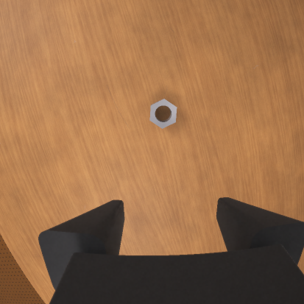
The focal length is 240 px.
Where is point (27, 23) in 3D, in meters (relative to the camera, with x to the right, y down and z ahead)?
(-0.142, -0.144, 0.215)

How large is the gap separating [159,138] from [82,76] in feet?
0.342

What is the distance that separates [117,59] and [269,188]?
0.231 m

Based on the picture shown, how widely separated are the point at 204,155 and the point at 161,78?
0.308 ft

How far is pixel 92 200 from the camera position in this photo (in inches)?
10.47

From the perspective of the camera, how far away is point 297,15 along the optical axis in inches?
8.35

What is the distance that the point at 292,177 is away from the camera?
0.856 ft

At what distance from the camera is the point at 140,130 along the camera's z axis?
0.807 feet

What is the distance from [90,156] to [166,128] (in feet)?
0.288

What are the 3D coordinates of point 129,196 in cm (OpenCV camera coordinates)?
(-2.6, 5.0, 26.4)

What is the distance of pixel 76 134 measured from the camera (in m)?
0.247

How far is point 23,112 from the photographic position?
0.788 feet

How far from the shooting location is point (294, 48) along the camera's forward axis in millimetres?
222

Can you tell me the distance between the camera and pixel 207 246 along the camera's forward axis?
28.3 centimetres
